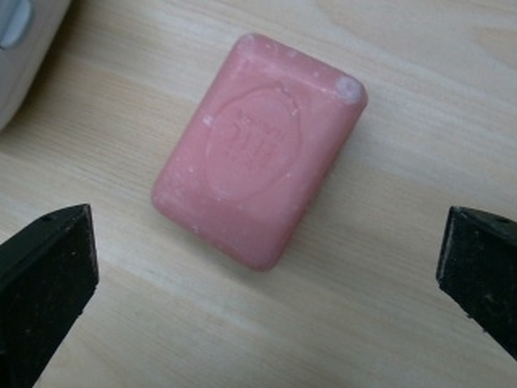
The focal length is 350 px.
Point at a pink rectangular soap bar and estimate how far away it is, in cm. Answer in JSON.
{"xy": [280, 109], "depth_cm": 12.1}
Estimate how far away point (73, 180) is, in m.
0.165
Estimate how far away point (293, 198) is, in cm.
11.8
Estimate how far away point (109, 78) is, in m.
0.167
